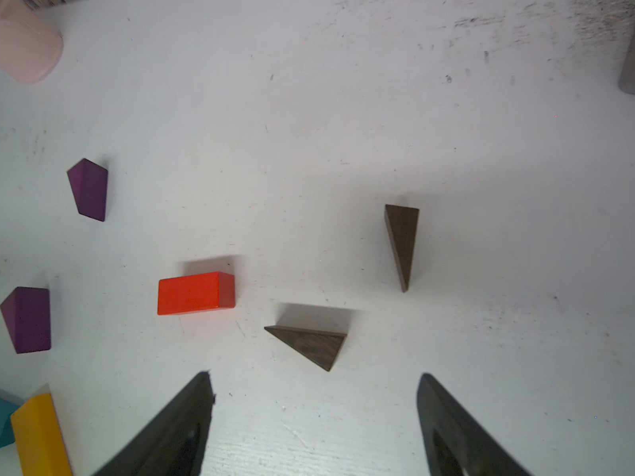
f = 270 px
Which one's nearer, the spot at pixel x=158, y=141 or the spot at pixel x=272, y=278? the spot at pixel x=272, y=278
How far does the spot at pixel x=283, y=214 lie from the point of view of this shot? approx. 26.2 cm
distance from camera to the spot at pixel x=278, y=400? approx. 22.4 cm
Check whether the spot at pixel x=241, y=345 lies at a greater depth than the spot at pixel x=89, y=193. no
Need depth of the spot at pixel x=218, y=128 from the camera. approx. 30.2 cm
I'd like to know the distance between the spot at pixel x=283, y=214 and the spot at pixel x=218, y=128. approx. 13.2 cm
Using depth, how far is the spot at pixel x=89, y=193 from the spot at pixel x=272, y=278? approx. 23.1 cm
